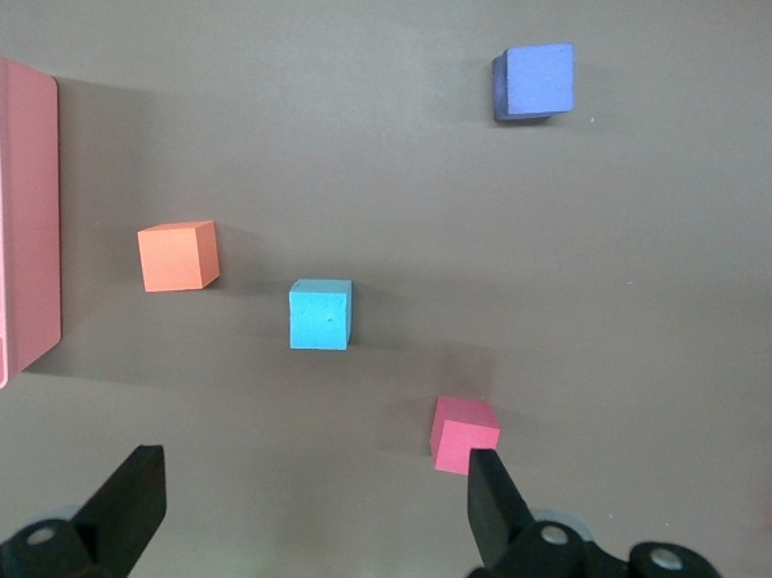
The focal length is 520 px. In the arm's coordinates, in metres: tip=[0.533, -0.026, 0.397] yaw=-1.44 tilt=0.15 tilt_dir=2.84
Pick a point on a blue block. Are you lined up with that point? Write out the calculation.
Blue block: at (535, 74)
Going straight down, the gripper lands at: (365, 239)
Gap right in the picture ≈ 0.157 m
Gap up in the picture ≈ 0.159 m
Picture right, in the arm's axes = (cos(yaw), sin(yaw)) = (cos(-1.44), sin(-1.44)) = (0.130, -0.991)
Picture up, in the arm's axes = (-sin(yaw), cos(yaw)) = (0.991, 0.130)
Move = gap right × picture right + gap up × picture up = 0.157 × (0.130, -0.991) + 0.159 × (0.991, 0.130) = (0.178, -0.135) m
New position = tip + move = (0.533, -0.026) + (0.178, -0.135) = (0.711, -0.161) m
Length of the move = √(0.178² + (-0.135)²) = 0.223 m
Lined up (within 0.02 m)? 0.223 ≥ 0.02, so no
